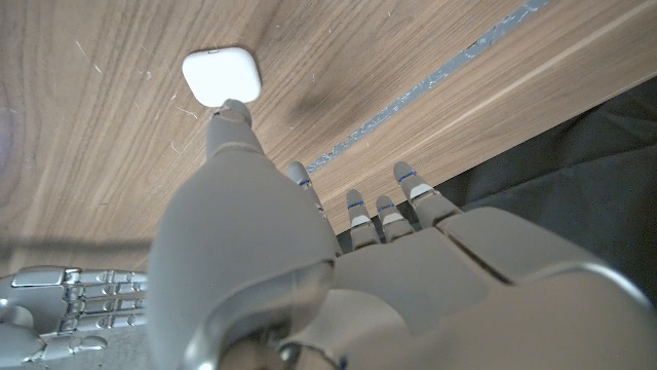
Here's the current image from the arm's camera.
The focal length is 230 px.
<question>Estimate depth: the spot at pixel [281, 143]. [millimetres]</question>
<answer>294 mm</answer>
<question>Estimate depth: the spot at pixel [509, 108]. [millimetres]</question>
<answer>322 mm</answer>
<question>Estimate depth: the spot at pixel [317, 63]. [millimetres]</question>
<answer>218 mm</answer>
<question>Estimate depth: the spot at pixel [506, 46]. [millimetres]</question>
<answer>242 mm</answer>
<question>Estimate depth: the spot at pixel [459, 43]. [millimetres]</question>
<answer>229 mm</answer>
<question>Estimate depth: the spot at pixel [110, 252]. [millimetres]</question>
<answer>444 mm</answer>
